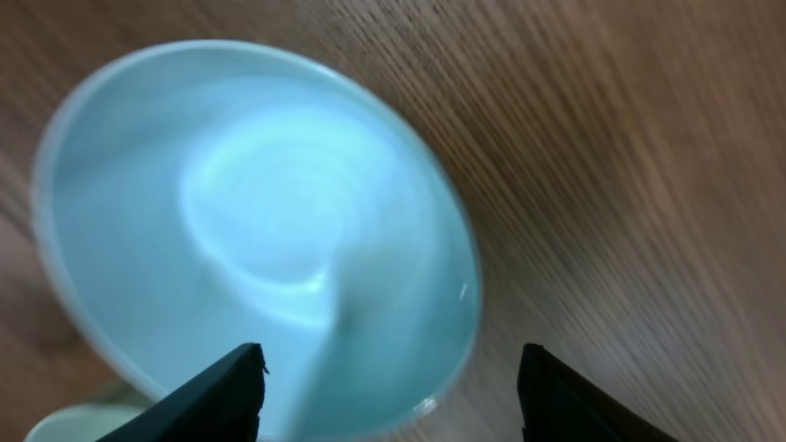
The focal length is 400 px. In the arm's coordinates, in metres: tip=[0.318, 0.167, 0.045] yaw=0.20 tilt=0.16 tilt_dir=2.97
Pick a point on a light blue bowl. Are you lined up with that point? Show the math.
Light blue bowl: pixel (252, 220)
Spot straight below the gripper: (415, 254)
Offset right in the image ~ -0.064 m
Offset up in the image ~ 0.009 m
Image right, in the arm's axes = (cos(yaw), sin(yaw)) = (cos(0.20), sin(0.20)) = (0.980, 0.199)
Image up, in the arm's axes = (-sin(yaw), cos(yaw)) = (-0.199, 0.980)
Move = offset right * image right + offset up * image up = -0.064 * (0.980, 0.199) + 0.009 * (-0.199, 0.980) = (-0.065, -0.004) m
Goal = tip + move = (0.318, 0.167) + (-0.065, -0.004) = (0.253, 0.163) m
Length of the move = sqrt((-0.065)**2 + (-0.004)**2) = 0.065 m
Lined up (within 0.02 m)? 0.065 >= 0.02, so no
